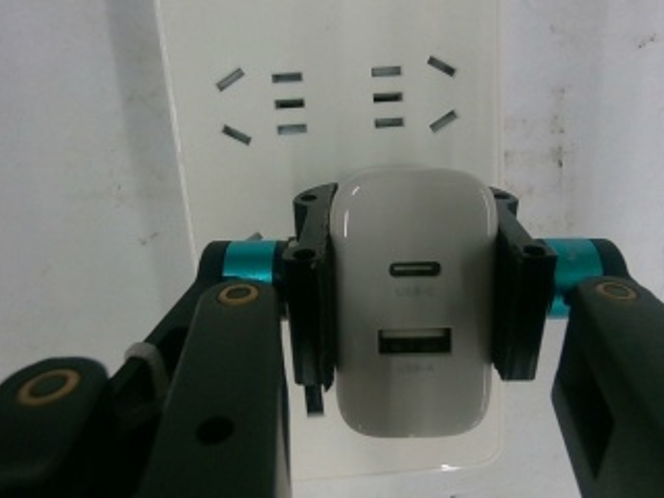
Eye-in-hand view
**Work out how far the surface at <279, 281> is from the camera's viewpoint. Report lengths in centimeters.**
The z-distance from the camera to the surface at <279, 281> is 9.2cm.

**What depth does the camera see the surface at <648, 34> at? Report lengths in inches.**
The distance between the lens and the surface at <648, 34> is 5.3in.

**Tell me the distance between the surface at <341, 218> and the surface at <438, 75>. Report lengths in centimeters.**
The actual distance between the surface at <341, 218> and the surface at <438, 75> is close to 4.8cm.

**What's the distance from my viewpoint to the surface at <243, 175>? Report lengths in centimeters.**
The estimated depth of the surface at <243, 175> from the camera is 11.8cm.

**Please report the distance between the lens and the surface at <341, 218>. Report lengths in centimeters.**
In this image, the depth of the surface at <341, 218> is roughly 9.4cm.

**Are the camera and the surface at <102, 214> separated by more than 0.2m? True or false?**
false

